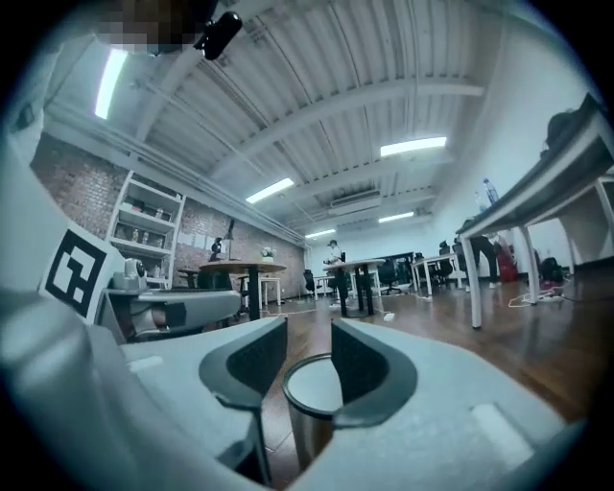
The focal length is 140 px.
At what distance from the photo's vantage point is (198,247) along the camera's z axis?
8.226 feet

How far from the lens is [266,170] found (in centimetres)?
288.6

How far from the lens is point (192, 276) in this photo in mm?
1375

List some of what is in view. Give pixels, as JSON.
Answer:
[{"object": "wastebasket", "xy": [312, 408]}]

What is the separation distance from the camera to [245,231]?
12.307 feet

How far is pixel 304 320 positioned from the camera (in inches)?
74.91

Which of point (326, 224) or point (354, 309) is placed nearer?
point (354, 309)

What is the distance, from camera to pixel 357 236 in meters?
5.367

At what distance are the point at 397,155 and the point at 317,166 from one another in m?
1.849

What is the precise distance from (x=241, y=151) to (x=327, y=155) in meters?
1.677

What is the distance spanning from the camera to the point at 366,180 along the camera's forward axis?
11.497 ft

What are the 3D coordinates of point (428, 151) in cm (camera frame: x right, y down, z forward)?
(265.1, -210.2, 233.4)

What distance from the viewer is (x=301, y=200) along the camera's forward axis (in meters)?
4.185

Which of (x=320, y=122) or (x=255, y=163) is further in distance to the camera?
(x=255, y=163)

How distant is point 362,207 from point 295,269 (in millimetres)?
3451

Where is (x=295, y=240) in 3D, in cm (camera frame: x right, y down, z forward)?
(-57.5, -22.4, 563.5)

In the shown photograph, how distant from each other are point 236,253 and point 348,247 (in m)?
3.926
